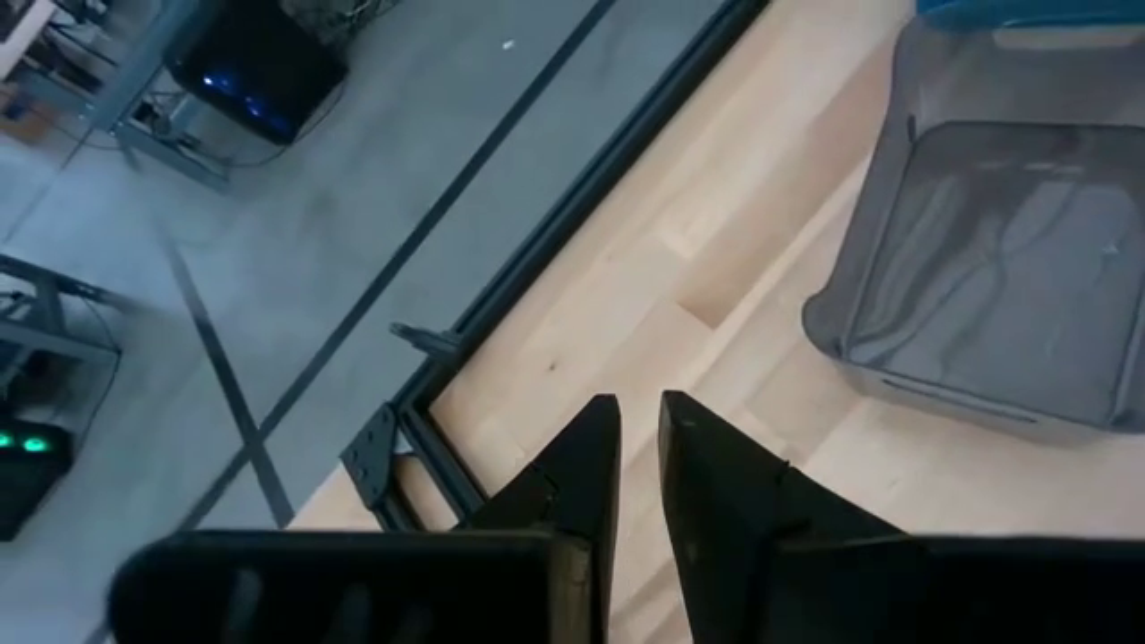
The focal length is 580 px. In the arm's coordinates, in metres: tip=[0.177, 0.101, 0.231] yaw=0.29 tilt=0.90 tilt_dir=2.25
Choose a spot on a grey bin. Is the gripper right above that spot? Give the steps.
Grey bin: pixel (975, 321)
Where the gripper would land: (797, 547)
Gap right in the image ≈ 0.110 m
Gap up in the image ≈ 0.108 m
Image right, in the arm's axes = (cos(yaw), sin(yaw)) = (cos(0.29), sin(0.29)) = (0.958, 0.286)
Image up, in the arm's axes = (-sin(yaw), cos(yaw)) = (-0.286, 0.958)
Move = gap right × image right + gap up × image up = 0.110 × (0.958, 0.286) + 0.108 × (-0.286, 0.958) = (0.074, 0.135) m
Target = tip + move = (0.177, 0.101) + (0.074, 0.135) = (0.251, 0.236) m
Distance to move = √(0.074² + 0.135²) = 0.154 m
Lined up (within 0.02 m)? 0.154 ≥ 0.02, so no
